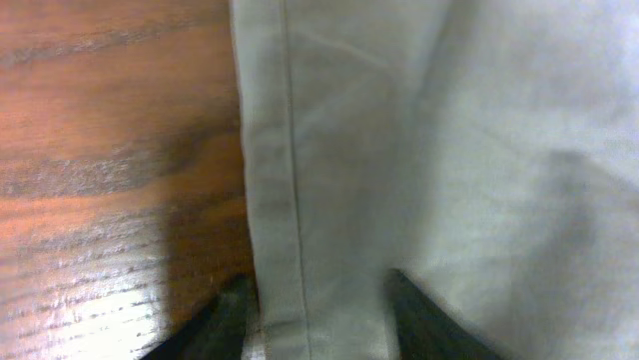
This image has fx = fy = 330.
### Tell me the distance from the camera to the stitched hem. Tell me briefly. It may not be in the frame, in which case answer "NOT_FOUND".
Roughly 9.8 cm.

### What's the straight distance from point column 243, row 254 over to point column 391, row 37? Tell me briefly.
Looks like 8.1 cm.

